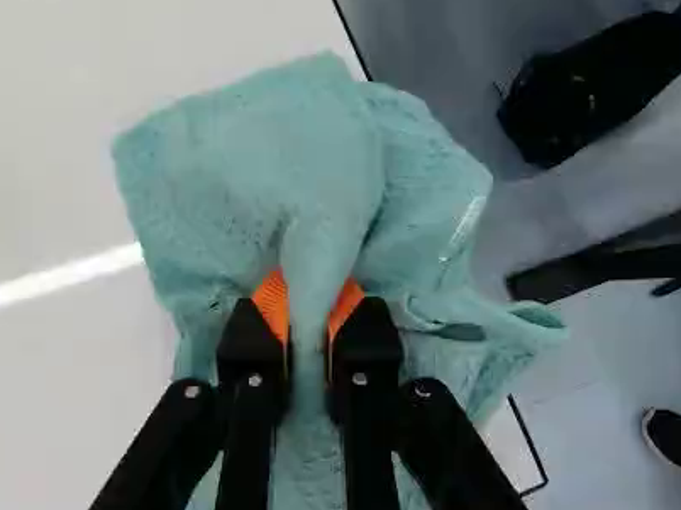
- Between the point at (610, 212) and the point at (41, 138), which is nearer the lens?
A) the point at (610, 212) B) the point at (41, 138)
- B)
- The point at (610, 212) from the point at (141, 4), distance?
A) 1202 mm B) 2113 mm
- A)
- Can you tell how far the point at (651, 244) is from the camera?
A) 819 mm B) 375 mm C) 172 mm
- A)
